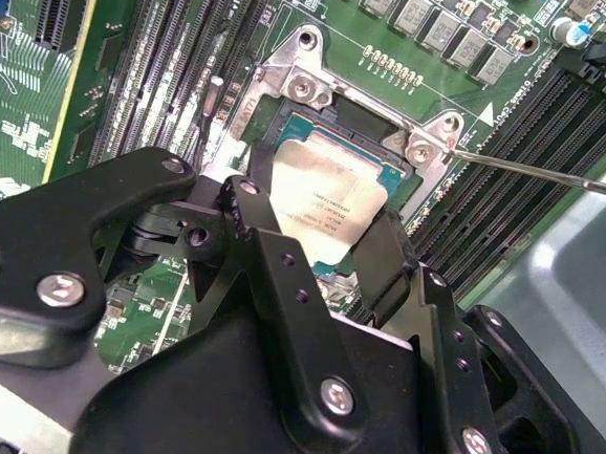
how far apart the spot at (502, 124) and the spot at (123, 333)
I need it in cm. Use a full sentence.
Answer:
The vector from the spot at (502, 124) to the spot at (123, 333) has a length of 18.5 centimeters.
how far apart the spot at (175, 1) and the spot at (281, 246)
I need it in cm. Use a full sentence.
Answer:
The vector from the spot at (175, 1) to the spot at (281, 246) has a length of 8.5 centimeters.
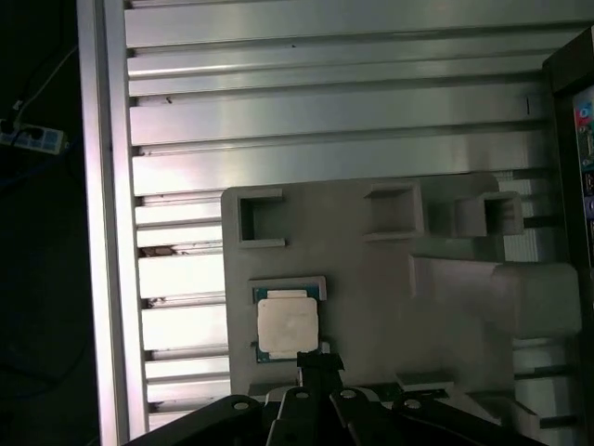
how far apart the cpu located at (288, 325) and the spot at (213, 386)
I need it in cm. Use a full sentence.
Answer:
The vector from the cpu located at (288, 325) to the spot at (213, 386) has a length of 8.0 centimeters.
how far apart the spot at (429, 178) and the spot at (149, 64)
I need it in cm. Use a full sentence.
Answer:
The vector from the spot at (429, 178) to the spot at (149, 64) has a length of 23.9 centimeters.
